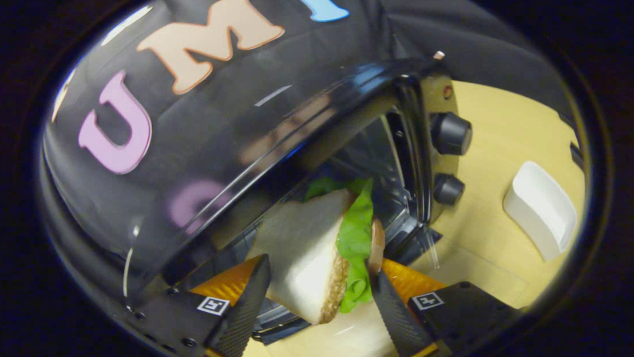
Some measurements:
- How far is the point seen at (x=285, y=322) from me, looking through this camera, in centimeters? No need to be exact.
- ~13 cm.
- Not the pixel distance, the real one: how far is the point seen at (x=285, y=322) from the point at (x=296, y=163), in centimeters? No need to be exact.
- ~19 cm.
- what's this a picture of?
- it's a fisheye view of a robot gripper holding a sandwich by the opening of a black toaster oven.
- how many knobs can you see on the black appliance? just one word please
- two
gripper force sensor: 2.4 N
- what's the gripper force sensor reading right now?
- the gripper force sensor reads 2.4 N.
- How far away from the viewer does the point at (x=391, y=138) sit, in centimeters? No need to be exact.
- ~11 cm.
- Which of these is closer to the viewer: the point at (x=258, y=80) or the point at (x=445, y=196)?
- The point at (x=445, y=196).
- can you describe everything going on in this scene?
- a gripper with black and orange fingers is holding a sandwich with green lettuce in front of a black toaster oven. the oven sits on a yellowish surface with a small white dish off to the right. colorful letters are visible near the top, against something black and shiny.
